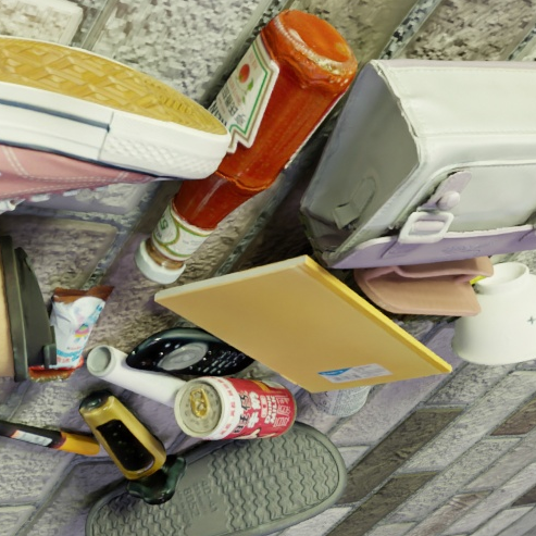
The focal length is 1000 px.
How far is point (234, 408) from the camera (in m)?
0.857
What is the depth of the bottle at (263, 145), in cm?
62.3
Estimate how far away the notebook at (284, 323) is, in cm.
78.5
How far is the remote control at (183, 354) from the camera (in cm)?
82.1
